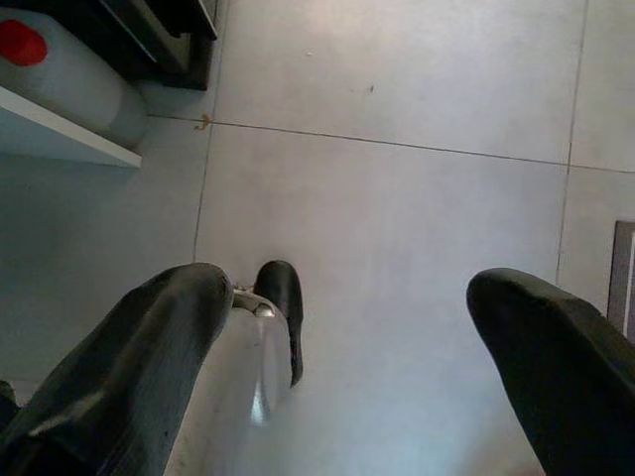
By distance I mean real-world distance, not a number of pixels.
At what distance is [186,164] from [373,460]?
1.845 feet

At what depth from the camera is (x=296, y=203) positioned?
63.4 centimetres

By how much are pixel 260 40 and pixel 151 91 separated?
0.632ft

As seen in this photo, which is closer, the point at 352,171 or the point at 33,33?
the point at 33,33

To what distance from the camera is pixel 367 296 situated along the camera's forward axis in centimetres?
63.3

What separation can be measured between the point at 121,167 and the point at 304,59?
1.111 feet

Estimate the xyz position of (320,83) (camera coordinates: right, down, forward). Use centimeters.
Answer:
(0.4, -23.8, 63.2)

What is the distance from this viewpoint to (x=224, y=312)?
0.105m

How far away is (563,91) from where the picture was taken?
632mm

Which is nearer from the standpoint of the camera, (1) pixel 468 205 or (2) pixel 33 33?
(2) pixel 33 33

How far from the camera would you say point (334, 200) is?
63.3 cm

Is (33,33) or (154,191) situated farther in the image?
(154,191)

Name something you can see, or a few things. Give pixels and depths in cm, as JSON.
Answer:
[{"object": "red cap", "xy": [22, 43], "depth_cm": 40.0}]

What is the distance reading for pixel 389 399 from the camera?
2.083ft

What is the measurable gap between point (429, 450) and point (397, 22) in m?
0.685

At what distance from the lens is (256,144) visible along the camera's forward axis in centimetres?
63.5

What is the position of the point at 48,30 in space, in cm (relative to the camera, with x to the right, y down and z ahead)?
(-29.0, -21.8, 42.6)

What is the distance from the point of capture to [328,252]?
633 millimetres
